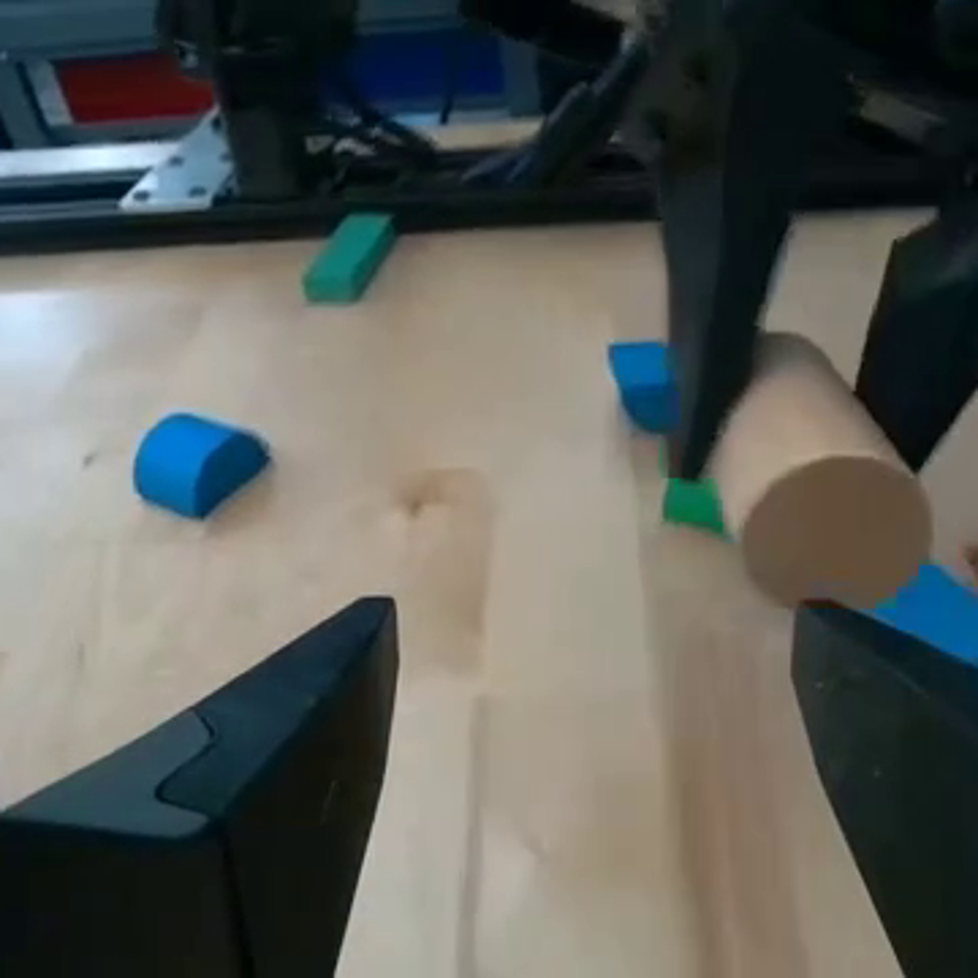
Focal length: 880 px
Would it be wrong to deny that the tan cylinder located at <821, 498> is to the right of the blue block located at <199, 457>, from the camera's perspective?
yes
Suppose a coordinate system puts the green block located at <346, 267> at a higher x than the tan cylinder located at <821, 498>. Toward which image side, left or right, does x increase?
left
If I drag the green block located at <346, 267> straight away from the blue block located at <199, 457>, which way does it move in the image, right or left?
right
